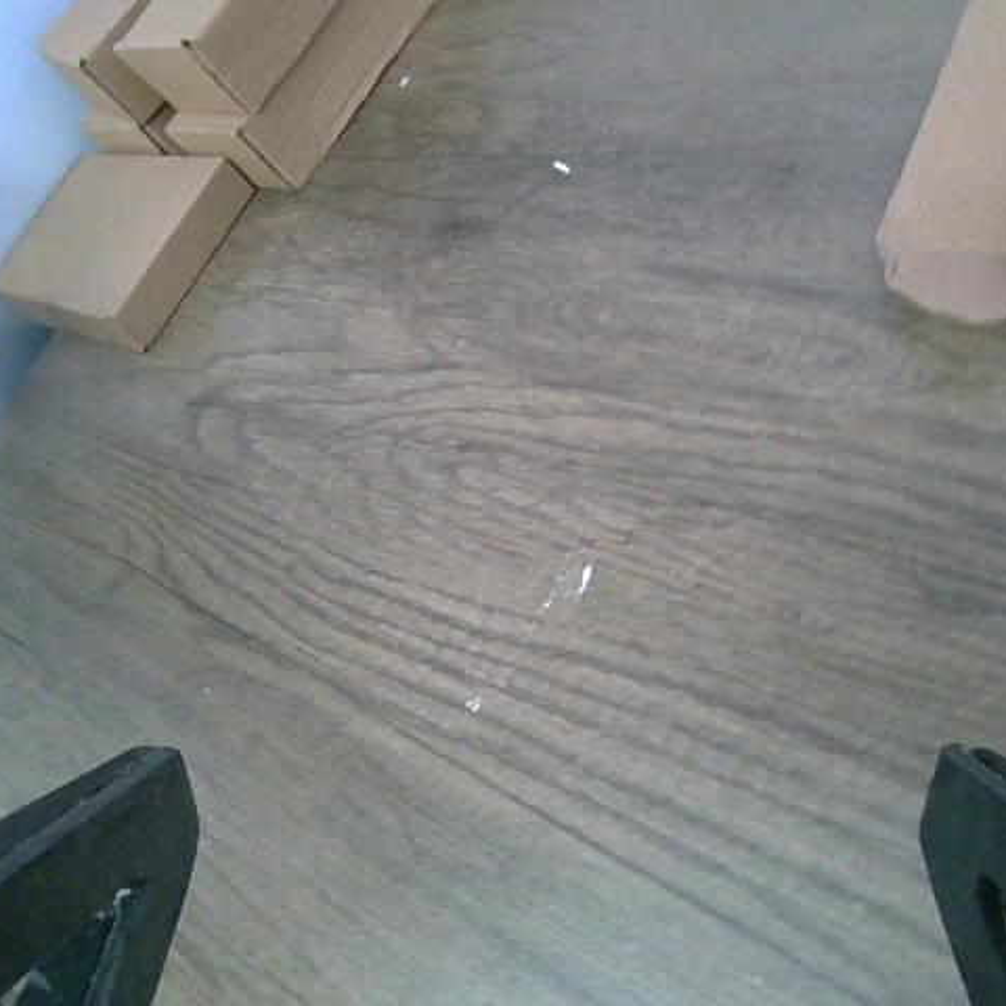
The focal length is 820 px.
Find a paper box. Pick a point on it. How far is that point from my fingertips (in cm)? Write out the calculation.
Where the fingertips would meet: at (558, 798), depth ~ 9.5 cm
Paper box: at (210, 53), depth ~ 46.8 cm
Forward = object depth - fingertip depth = 46.8 - 9.5 = 37.3 cm
Right of the fingertips ~ -19.5 cm
Down from the fingertips ~ -29.4 cm
Distance = sqrt(forward**2 + right**2 + down**2) = sqrt(37.3**2 + (-19.5)**2 + (-29.4)**2) = 51.3 cm
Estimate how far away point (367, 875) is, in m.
0.299
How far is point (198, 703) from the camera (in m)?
0.374
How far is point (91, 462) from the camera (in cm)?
50.3
